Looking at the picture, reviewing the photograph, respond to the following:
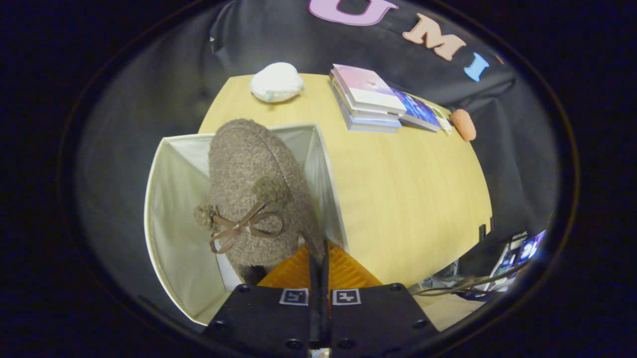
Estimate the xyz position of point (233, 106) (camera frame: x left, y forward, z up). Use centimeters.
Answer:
(25.7, 36.9, 26.3)

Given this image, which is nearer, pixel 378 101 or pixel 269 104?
pixel 378 101

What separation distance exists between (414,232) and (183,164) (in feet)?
1.547

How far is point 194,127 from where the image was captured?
0.476 metres

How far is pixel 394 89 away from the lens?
452 mm

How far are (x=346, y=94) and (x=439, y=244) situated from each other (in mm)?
509

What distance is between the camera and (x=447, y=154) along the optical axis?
0.478 m

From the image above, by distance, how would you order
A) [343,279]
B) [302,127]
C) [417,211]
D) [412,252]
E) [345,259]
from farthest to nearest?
[417,211] > [412,252] > [302,127] > [345,259] > [343,279]

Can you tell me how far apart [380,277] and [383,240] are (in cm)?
9.1

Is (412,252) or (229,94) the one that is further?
(229,94)

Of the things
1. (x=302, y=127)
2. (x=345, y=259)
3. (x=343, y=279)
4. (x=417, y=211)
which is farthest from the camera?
(x=417, y=211)

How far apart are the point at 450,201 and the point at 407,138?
10.29 inches

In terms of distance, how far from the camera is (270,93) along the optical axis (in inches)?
13.13

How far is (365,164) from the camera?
36.5cm

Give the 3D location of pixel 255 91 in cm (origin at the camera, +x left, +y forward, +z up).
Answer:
(17.7, 33.8, 28.7)

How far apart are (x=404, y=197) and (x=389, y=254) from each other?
0.517ft

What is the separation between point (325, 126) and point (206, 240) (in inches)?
15.22

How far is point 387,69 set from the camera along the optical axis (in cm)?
53.5

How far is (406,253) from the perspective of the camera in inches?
11.70

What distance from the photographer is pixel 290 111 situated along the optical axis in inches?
15.33

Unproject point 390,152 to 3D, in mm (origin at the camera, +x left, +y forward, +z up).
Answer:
(-183, 400, 99)

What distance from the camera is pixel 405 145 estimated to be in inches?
16.81

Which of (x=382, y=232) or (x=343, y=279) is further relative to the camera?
(x=382, y=232)
